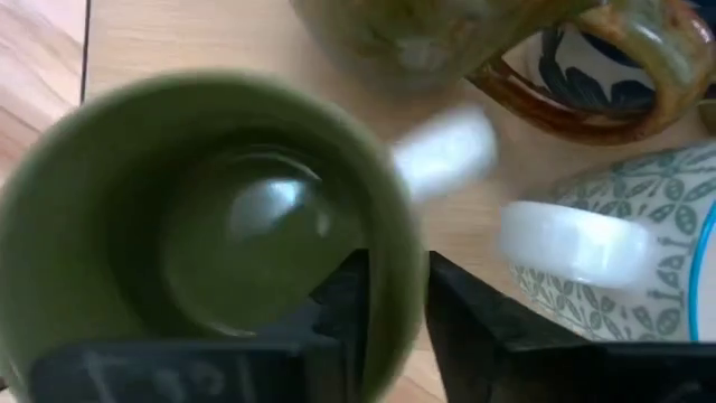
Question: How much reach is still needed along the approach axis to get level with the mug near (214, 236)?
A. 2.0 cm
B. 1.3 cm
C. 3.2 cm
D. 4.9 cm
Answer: C

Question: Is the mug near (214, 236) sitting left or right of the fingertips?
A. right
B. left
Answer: B

